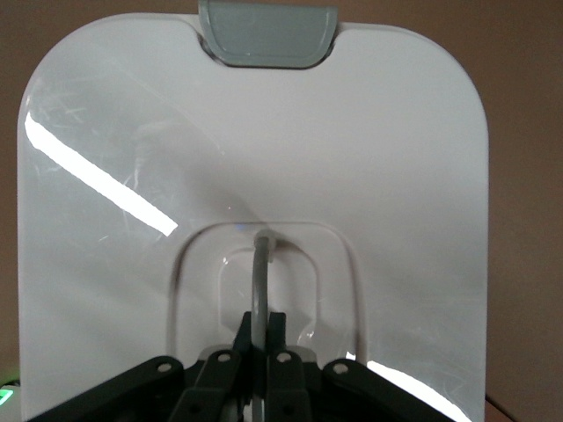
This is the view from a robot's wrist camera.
Operator: Where along the depth axis is the spot at pixel <349, 50>, counting from the camera (centimetres)?
Robot: 15.9
Operator: Is the spot at pixel <509, 55> more in the foreground than the spot at pixel <381, 112>? True or false?
Robot: False
Operator: Depth to the spot at pixel <279, 32>, please. (Unit: centimetres)
Robot: 15.3
Operator: Tell me if the spot at pixel <164, 307> is nearer to the camera than 7 centimeters. True or false?
Robot: False
Operator: Estimate the real-world distance between the spot at pixel <279, 32> and the spot at pixel <349, 50>. (Unit: centimetres)
Robot: 3.4
Operator: Depth estimate for the spot at pixel <271, 221>, please. (Unit: centimetres)
Robot: 16.2
